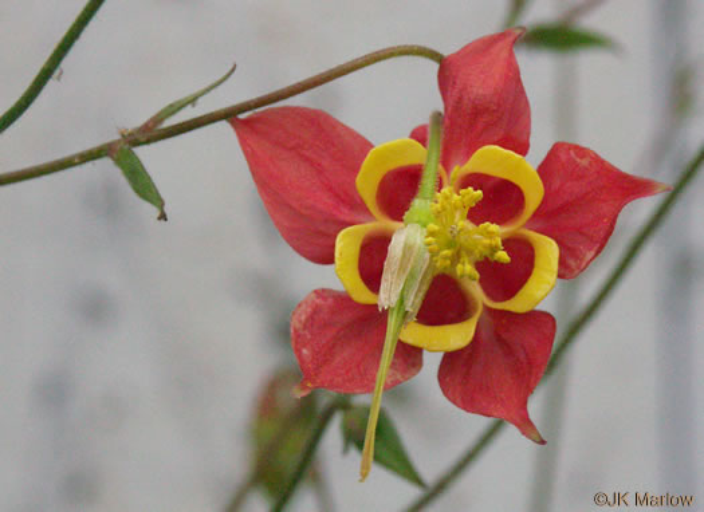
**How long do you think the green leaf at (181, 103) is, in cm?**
About 1.2 centimetres.

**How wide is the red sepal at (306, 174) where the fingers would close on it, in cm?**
Just about 1.3 centimetres.

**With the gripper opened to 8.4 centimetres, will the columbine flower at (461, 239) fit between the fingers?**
yep

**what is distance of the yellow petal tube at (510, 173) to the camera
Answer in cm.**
Somewhere near 14.3 centimetres.

